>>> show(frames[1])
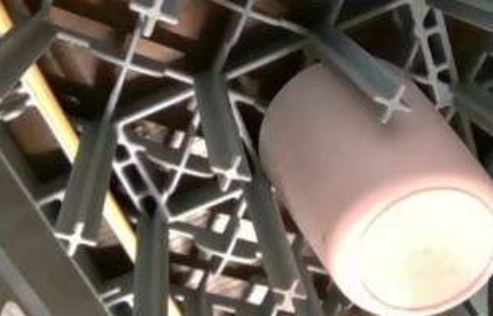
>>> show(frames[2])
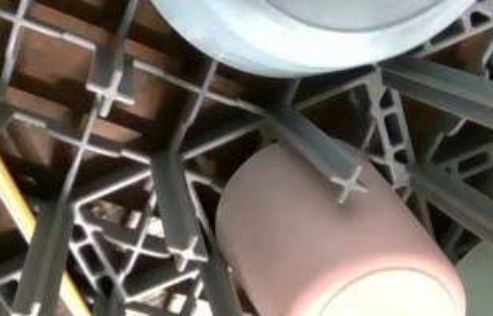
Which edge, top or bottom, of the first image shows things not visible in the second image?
Bottom.
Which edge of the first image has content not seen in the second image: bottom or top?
Bottom.
